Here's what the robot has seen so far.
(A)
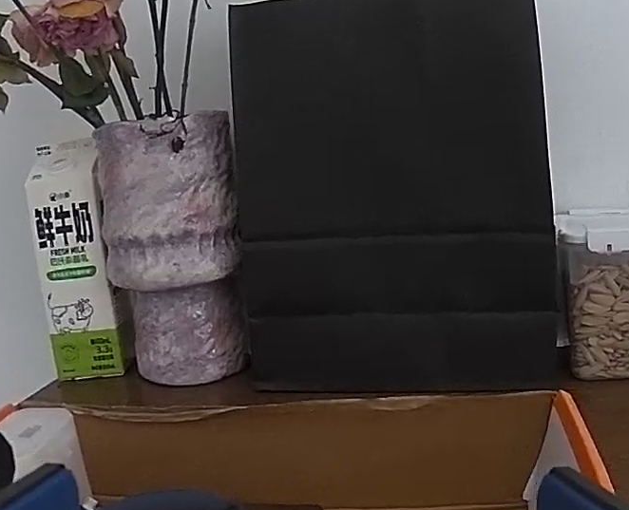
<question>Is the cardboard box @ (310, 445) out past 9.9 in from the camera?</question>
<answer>yes</answer>
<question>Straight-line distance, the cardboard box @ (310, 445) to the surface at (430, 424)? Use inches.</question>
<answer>2.7</answer>
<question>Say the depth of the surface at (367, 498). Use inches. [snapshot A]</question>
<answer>15.2</answer>
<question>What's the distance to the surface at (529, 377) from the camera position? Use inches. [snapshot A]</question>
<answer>21.4</answer>
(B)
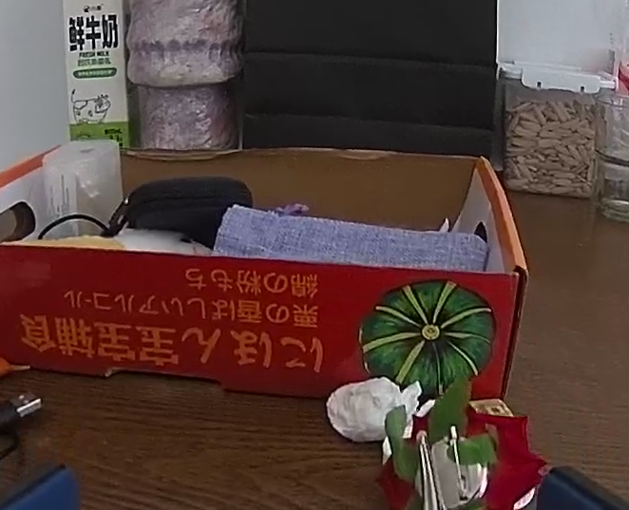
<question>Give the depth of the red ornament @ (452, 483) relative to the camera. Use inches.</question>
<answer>8.9</answer>
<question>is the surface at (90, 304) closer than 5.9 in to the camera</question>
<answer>no</answer>
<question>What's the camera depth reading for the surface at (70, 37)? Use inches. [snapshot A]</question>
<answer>20.1</answer>
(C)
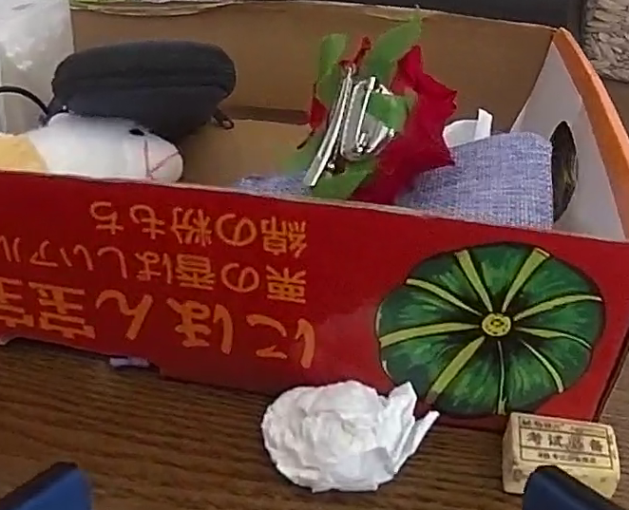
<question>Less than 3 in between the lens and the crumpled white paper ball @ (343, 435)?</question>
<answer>no</answer>
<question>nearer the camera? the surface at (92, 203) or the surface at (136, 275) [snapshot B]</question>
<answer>surface at (136, 275)</answer>
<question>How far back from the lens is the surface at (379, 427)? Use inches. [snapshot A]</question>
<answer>14.8</answer>
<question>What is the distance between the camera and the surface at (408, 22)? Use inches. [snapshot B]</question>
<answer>26.2</answer>
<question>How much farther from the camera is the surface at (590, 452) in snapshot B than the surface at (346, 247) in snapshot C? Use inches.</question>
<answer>4.6</answer>
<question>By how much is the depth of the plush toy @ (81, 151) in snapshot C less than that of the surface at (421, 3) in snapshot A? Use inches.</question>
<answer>10.7</answer>
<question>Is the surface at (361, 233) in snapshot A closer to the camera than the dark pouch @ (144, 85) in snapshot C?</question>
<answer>no</answer>
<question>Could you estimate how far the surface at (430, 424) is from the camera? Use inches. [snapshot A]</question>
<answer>14.5</answer>
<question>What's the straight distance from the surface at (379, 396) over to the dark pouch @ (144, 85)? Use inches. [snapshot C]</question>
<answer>6.0</answer>
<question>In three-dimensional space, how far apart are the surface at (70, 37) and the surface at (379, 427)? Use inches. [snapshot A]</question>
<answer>14.6</answer>
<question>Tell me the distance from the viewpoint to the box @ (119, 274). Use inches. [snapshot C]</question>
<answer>7.6</answer>
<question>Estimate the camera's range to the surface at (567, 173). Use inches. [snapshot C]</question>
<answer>10.4</answer>
